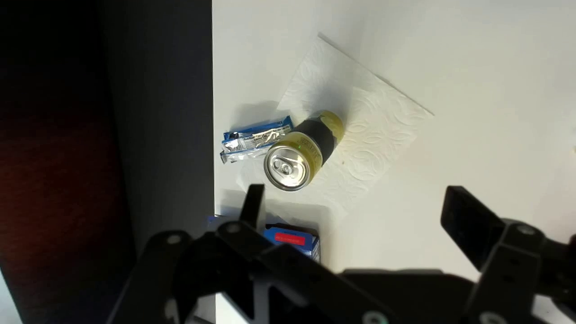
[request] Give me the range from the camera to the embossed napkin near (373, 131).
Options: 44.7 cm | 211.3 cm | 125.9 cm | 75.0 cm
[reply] 44.7 cm
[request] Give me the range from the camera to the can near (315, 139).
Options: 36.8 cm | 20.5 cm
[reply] 36.8 cm
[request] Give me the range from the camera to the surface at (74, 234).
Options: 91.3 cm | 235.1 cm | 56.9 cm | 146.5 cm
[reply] 91.3 cm
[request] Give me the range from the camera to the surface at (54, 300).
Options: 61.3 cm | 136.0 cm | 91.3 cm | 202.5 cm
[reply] 91.3 cm
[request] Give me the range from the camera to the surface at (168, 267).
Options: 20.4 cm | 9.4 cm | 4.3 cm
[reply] 9.4 cm
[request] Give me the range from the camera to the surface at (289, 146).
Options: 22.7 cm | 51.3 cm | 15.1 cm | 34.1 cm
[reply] 34.1 cm
